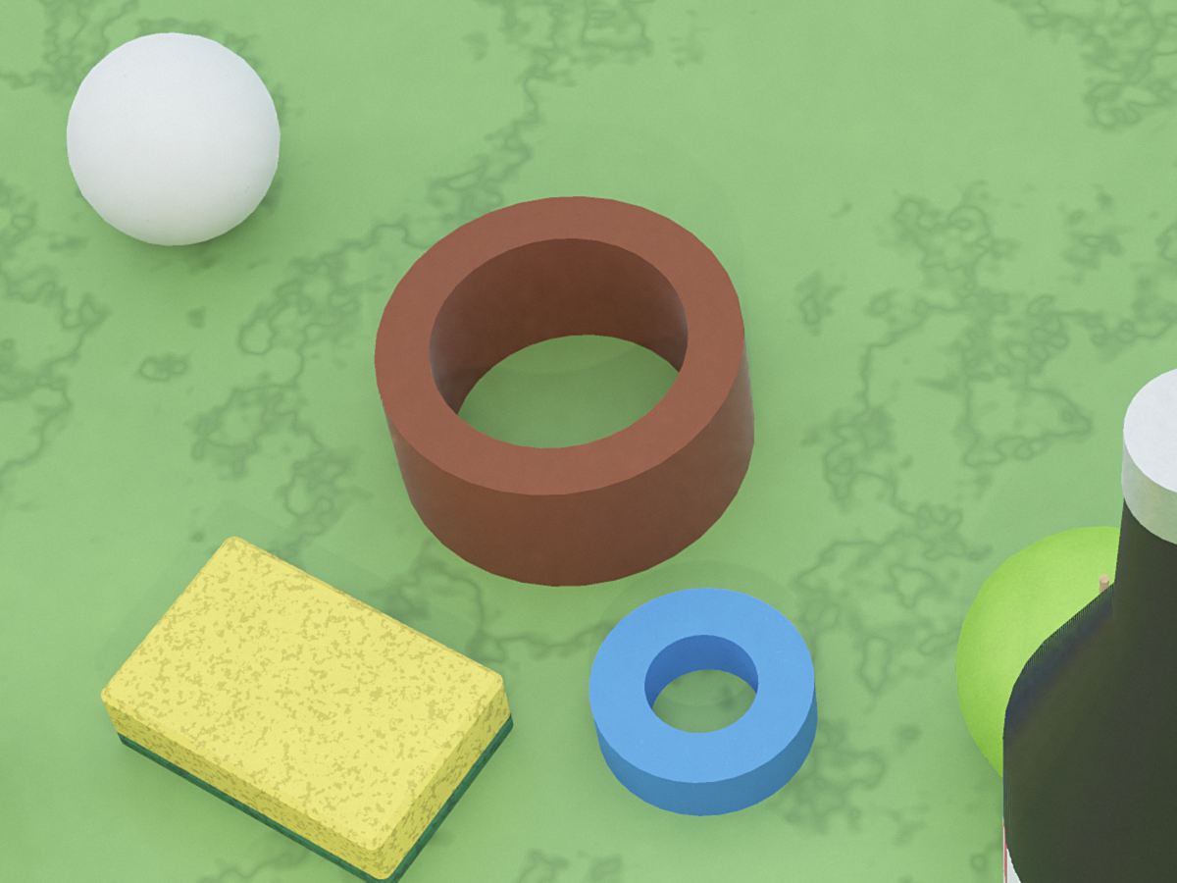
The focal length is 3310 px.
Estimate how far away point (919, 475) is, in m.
0.978
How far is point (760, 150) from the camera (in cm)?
105.6
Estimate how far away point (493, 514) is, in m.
0.945
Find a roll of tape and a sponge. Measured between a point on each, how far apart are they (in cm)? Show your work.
Roll of tape: at (721, 755), depth: about 90.9 cm
Sponge: at (309, 711), depth: about 92.2 cm
Difference across the image: about 11.5 cm
Depth difference = 92.2 - 90.9 = 1.3 cm
Distance = sqrt(difference across the image^2 + depth difference^2) = sqrt(11.5^2 + 1.3^2) = 11.6 cm
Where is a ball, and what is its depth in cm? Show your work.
Pixel: (173, 138)
Edges: (67, 139), (279, 139)
Size in the image = 279 - 67 = 212 px
True size: about 6.5 cm
Depth = focal length * true size / size in the image = 3310 * 6.5 / 212 = 101.5 cm
